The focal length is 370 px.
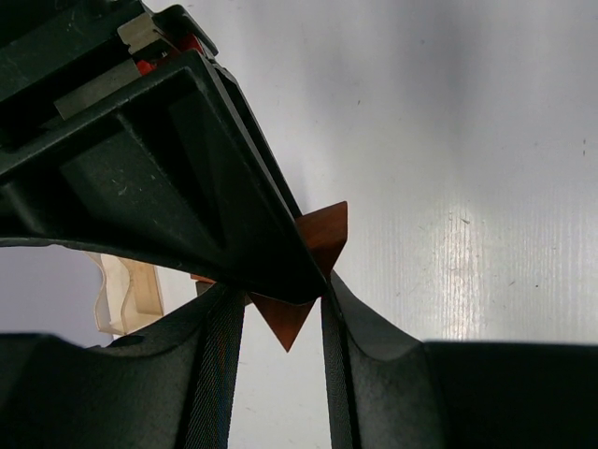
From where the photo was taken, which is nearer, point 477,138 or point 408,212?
point 477,138

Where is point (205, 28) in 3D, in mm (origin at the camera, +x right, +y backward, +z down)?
(-106, -416, -227)

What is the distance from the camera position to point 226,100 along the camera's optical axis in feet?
0.32

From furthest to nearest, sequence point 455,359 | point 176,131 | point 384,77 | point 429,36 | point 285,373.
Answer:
point 285,373 → point 384,77 → point 429,36 → point 176,131 → point 455,359

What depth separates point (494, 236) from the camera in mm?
282

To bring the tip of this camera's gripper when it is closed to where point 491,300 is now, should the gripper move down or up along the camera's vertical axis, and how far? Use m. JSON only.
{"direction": "down", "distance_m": 0.041}

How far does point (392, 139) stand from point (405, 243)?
0.299 feet

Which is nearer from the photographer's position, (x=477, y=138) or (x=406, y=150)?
(x=477, y=138)

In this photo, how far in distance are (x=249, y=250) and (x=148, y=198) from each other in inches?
1.28

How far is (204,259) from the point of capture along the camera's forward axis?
11.2 cm

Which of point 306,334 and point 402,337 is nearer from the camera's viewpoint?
point 402,337

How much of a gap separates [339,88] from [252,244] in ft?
0.87

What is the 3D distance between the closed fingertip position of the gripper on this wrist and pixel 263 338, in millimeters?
318

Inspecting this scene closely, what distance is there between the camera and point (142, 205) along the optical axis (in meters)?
0.10

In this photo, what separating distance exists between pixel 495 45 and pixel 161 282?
499 mm

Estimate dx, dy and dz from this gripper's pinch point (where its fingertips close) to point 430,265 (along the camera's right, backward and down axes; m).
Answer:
(0.120, -0.165, 0.015)

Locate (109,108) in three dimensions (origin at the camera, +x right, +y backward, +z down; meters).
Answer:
(-0.045, -0.087, -0.028)

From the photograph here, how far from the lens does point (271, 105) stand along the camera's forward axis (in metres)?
0.38

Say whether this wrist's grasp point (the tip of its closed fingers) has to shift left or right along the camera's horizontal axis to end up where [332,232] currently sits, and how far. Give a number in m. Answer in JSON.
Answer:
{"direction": "right", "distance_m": 0.018}

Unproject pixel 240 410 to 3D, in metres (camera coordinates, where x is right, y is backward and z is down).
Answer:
(-0.077, -0.489, 0.246)

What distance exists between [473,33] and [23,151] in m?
0.29

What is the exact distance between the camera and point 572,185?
0.25m

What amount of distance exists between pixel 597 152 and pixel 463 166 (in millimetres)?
82

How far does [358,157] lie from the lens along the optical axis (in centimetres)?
33.5

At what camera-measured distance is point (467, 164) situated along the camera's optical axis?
284 millimetres

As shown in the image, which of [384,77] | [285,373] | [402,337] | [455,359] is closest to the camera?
[455,359]

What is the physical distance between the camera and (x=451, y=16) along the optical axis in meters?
0.27
